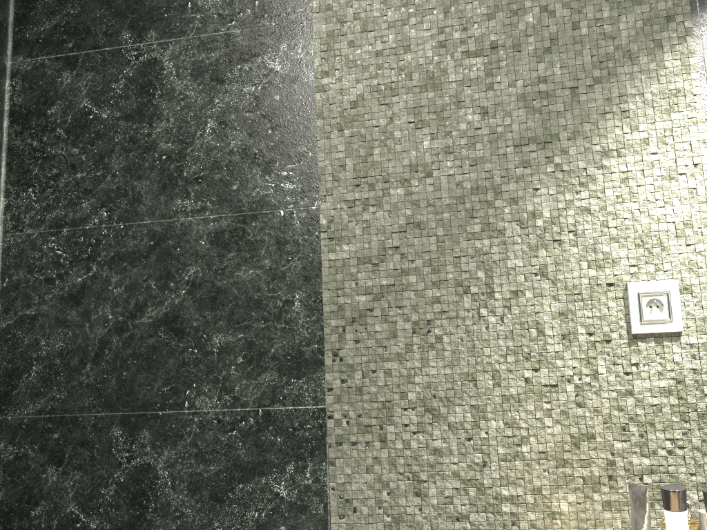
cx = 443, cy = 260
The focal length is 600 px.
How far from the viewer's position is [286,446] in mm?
1624

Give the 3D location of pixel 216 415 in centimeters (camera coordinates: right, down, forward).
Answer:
(-63, 43, 167)

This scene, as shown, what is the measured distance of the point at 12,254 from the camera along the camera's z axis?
72.6 inches

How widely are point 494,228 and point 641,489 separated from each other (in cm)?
72

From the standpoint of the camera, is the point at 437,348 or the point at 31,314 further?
the point at 31,314

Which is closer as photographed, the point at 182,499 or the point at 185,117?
the point at 182,499

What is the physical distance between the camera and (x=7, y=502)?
174 centimetres

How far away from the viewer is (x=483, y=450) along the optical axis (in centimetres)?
153

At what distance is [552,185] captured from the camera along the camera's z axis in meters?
1.59

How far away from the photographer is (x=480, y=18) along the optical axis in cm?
168

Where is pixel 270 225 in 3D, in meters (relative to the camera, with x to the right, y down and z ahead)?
(-0.49, -0.10, 1.71)

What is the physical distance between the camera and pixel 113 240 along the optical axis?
1.79 m

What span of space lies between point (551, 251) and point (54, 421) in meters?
1.50

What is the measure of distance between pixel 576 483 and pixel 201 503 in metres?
1.01

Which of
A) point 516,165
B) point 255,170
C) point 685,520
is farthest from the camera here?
point 255,170

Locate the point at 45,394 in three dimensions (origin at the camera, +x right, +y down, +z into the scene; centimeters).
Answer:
(-116, 39, 176)

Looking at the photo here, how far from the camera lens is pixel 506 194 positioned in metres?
1.61

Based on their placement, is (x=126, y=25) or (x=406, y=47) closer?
(x=406, y=47)

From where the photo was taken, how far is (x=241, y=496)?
1.63 metres

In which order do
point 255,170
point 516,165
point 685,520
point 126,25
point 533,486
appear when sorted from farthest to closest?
point 126,25 → point 255,170 → point 516,165 → point 533,486 → point 685,520

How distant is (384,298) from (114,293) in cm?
82

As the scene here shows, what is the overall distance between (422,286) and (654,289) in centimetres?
59

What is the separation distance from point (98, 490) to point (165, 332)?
47 cm
